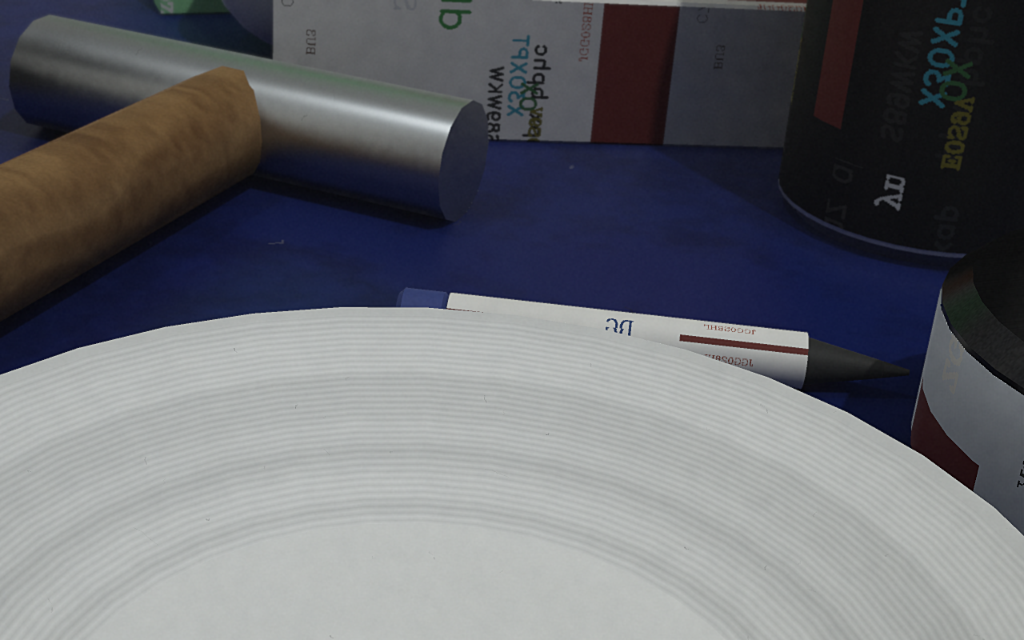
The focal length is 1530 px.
Operator: farther from camera: the spot at pixel (514,555) than the hammer seen at (202,143)?
[A] No [B] Yes
Robot: [A]
Operator: Which object has the greater depth, the spot at pixel (892,42) or the spot at pixel (480,74)?
[A] the spot at pixel (480,74) [B] the spot at pixel (892,42)
Robot: [A]
Operator: Quick one: depth of the spot at pixel (377,118)?
[A] 0.082 m [B] 0.206 m [C] 0.326 m [D] 0.129 m
Robot: [C]
Operator: The spot at pixel (5,154): more than 0.22 m from the lens or not?
[A] No [B] Yes
Robot: [B]
Operator: Work out how far the spot at pixel (793,30) is from the camera's viewpoint.
[A] 0.381 m [B] 0.161 m [C] 0.247 m [D] 0.105 m
Robot: [A]
Operator: Say how far the spot at pixel (793,30) is from the hammer seen at (202,143).
[A] 0.153 m [B] 0.101 m
Robot: [A]
